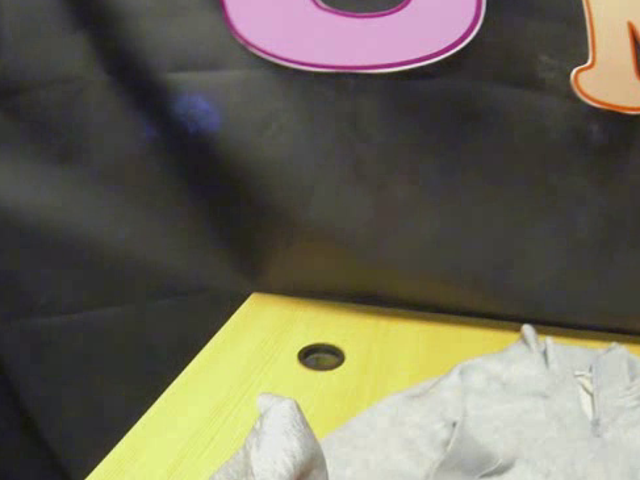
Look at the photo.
(1) Quick one: depth of the spot at (107, 287)?
Solution: 50.7 centimetres
(2) Which is the far one, the spot at (561, 401) or the spot at (8, 107)?
Solution: the spot at (8, 107)
(3) Point to the yellow table, then give the depth in cm.
Solution: (167, 459), 28.7 centimetres
